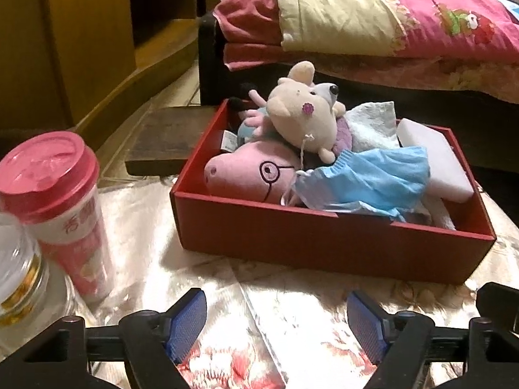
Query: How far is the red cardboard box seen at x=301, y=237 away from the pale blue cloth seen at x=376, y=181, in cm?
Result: 7.8 centimetres or so.
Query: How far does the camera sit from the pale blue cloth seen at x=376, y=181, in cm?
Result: The camera is 26.7 centimetres from the pale blue cloth seen at x=376, y=181.
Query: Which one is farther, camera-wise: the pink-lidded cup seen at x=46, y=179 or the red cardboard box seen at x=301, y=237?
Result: Farther: the red cardboard box
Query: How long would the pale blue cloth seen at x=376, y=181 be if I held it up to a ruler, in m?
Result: Maybe 0.113 metres.
